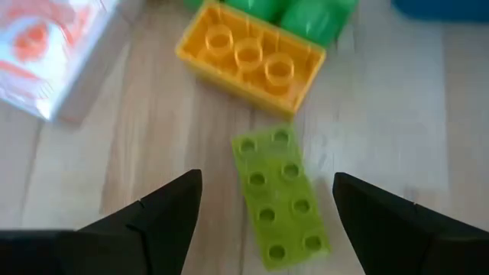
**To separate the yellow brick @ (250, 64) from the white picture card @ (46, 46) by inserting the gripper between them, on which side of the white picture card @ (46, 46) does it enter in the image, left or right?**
right

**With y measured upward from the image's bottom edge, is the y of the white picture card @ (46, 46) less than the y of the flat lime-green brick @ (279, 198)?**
no

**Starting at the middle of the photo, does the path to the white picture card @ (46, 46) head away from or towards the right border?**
away from

